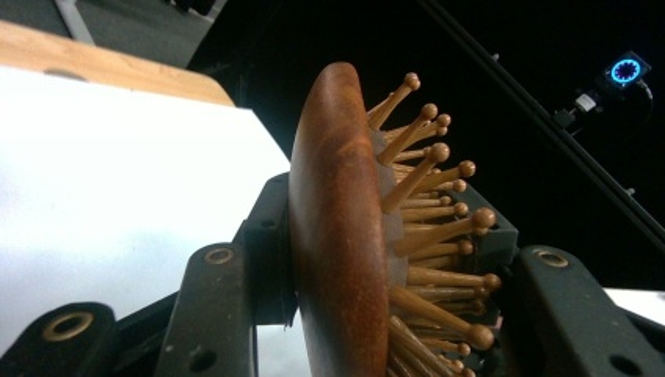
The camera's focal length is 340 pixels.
- Now find how far the point at <43, 124> is from the wooden hairbrush @ <337, 236>.
- 32.4 cm
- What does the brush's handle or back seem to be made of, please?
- It seems to be made of wood.
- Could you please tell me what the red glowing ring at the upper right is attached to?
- The glowing ring is blue, not red.
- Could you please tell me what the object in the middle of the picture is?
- It is a hairbrush.
